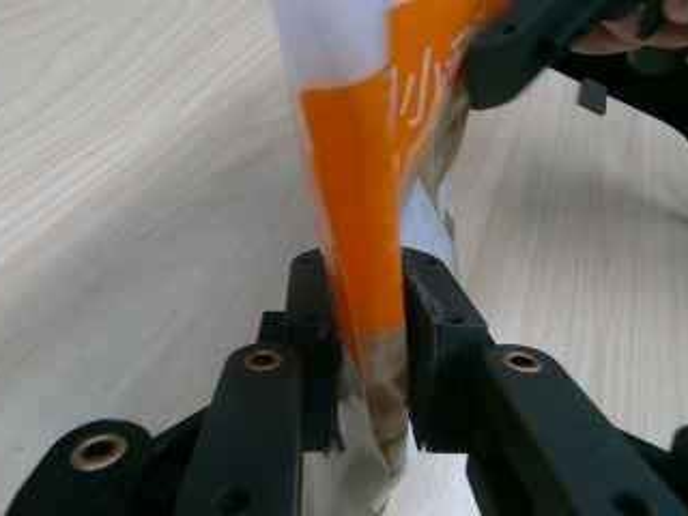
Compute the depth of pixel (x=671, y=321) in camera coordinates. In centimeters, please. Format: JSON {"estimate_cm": 23.6}
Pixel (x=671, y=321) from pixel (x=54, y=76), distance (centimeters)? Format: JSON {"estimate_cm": 32.6}
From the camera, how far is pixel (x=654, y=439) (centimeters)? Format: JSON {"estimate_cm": 19.1}
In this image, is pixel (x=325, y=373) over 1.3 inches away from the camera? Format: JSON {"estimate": true}
